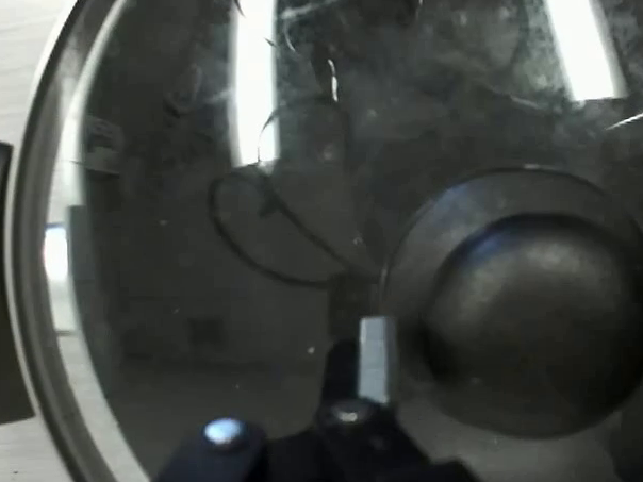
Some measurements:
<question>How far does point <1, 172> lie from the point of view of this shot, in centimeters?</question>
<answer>22.1 cm</answer>
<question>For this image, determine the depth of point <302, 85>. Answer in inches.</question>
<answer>8.0 in</answer>
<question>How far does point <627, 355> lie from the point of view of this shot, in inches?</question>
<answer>6.0 in</answer>
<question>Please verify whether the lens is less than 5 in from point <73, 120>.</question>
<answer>no</answer>
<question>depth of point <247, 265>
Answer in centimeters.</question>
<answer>21.2 cm</answer>
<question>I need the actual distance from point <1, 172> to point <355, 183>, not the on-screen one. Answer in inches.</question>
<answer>3.8 in</answer>
